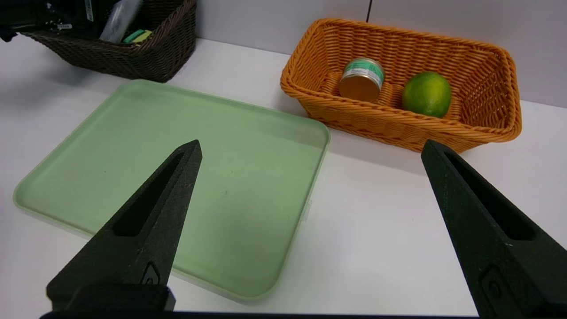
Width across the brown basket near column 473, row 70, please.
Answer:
About 179 mm, judging by the image.
